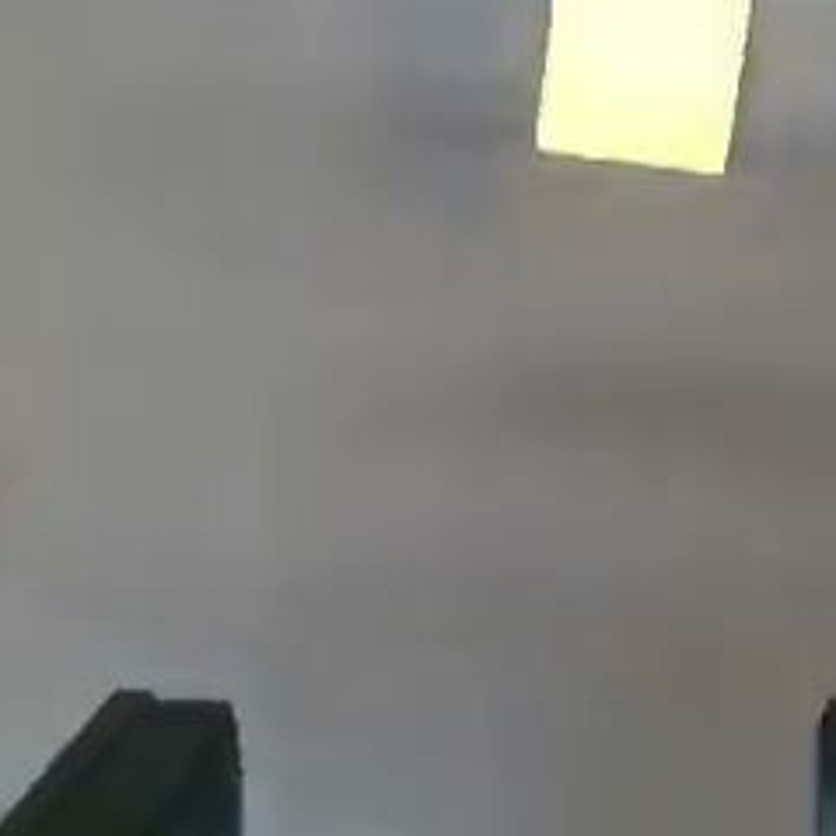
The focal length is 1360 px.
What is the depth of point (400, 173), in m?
0.496
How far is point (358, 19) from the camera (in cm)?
48.4
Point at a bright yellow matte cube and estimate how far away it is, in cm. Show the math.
Position in the image: (648, 43)
Opposite edges: (546, 54), (740, 79)
Span in the image = sqrt((740 - 546)^2 + (79 - 54)^2) = 196 px
Real span ≈ 6.1 cm
Depth = focal length * real span / span in the image = 1360 * 6.1 / 196 = 42.3 cm
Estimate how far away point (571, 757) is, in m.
0.549
